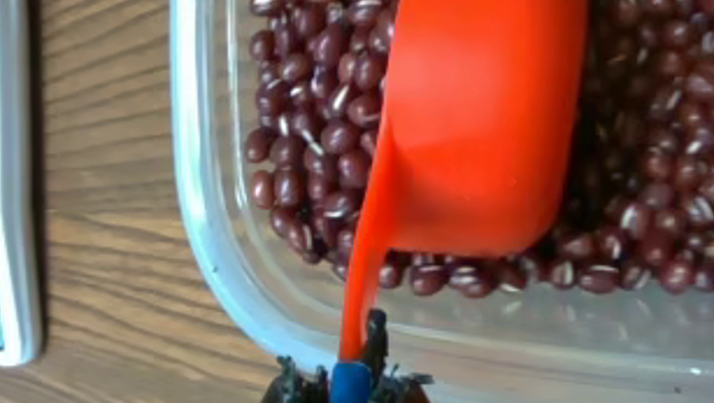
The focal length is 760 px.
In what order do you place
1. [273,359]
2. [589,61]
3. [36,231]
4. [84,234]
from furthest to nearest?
[36,231] → [84,234] → [273,359] → [589,61]

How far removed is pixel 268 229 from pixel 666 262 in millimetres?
77

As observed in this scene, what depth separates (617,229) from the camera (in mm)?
144

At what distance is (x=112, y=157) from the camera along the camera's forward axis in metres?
0.29

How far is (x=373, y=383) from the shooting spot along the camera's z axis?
8.8 centimetres

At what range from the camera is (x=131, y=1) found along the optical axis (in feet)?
0.93

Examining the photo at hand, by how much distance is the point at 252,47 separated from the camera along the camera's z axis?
15.5 centimetres

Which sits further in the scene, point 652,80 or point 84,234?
point 84,234

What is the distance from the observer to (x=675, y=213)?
0.456 feet

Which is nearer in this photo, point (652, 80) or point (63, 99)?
point (652, 80)

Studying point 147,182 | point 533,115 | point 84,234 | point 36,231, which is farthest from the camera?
point 36,231

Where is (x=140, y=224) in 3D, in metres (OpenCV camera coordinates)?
(-0.081, 0.008, 0.286)

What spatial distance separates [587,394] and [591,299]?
0.02 metres

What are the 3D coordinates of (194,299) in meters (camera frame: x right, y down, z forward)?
(-0.057, 0.034, 0.268)

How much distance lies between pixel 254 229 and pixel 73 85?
0.19 m

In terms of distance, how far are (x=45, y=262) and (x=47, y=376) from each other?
0.159 feet

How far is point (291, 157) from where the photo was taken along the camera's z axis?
0.15 metres

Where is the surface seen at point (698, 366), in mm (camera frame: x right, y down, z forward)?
(72, 34, 160)

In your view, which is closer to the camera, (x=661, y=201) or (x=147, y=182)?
(x=661, y=201)

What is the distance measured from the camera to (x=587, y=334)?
178mm

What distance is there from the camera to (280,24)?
155 mm

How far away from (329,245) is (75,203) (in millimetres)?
193

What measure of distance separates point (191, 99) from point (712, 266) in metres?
0.10
